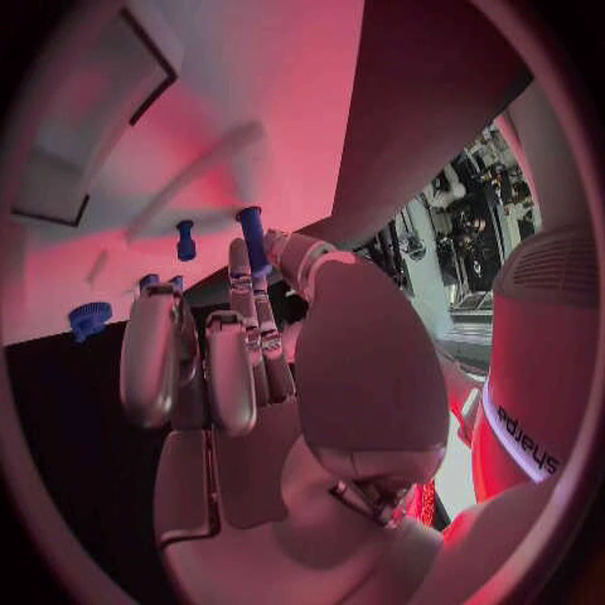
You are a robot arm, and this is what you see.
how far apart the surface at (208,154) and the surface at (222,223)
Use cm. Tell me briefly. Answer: A string stretched from the surface at (208,154) to the surface at (222,223) would measure 6.3 centimetres.
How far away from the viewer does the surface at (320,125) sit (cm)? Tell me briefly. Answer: The surface at (320,125) sits 8.0 centimetres from the camera.
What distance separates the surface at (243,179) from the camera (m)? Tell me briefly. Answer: Looking through the camera, the surface at (243,179) is about 0.094 metres away.
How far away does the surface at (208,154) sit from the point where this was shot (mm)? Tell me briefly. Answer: Along the camera's viewing axis, the surface at (208,154) is 66 millimetres out.
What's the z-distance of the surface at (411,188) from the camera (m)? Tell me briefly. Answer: Along the camera's viewing axis, the surface at (411,188) is 0.221 metres out.
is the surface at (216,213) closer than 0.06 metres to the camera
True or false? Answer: False.
